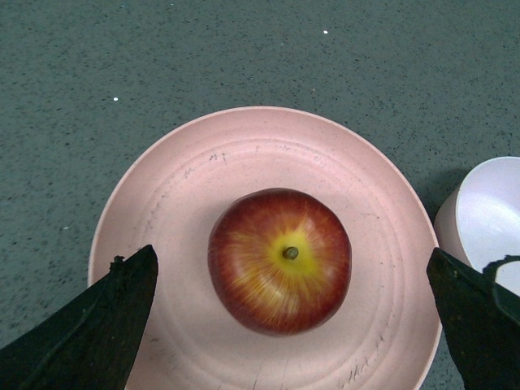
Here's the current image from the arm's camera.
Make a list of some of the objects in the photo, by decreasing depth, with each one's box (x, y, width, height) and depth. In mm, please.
white cup: [434, 157, 86, 139], 259 mm
pink plate: [89, 106, 351, 284], 211 mm
red apple: [208, 188, 143, 147], 153 mm

